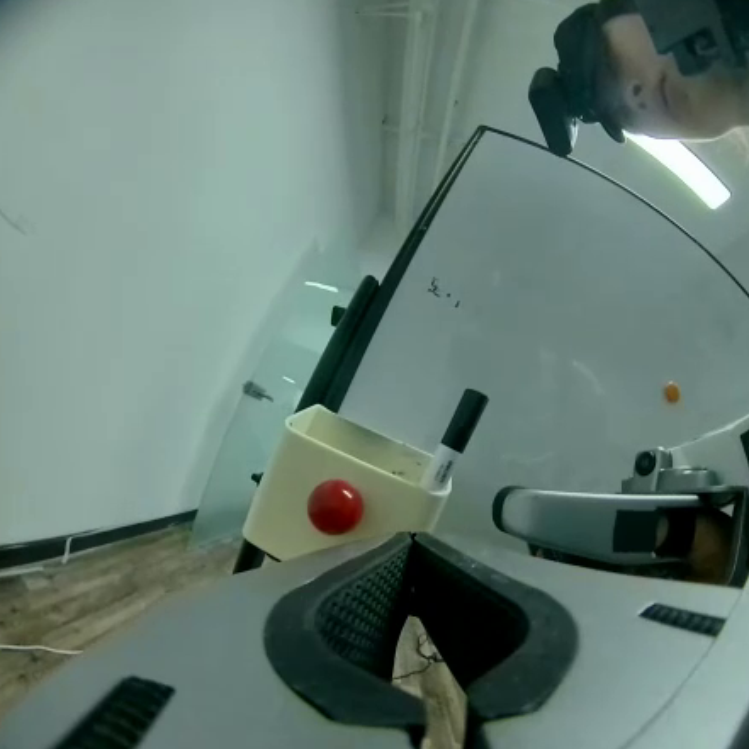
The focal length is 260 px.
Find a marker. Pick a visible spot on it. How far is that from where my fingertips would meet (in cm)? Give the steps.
Where the fingertips would meet: at (428, 527), depth ≈ 11.0 cm
Marker: at (471, 405), depth ≈ 16.8 cm
Forward = object depth - fingertip depth = 16.8 - 11.0 = 5.8 cm
Right of the fingertips ≈ 3.2 cm
Down from the fingertips ≈ -5.6 cm
Straight-line distance = √(forward² + right² + down²) = √(5.8² + 3.2² + (-5.6)²) = 8.7 cm
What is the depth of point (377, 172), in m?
2.129
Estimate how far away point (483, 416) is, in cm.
28.1
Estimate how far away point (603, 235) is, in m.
0.363
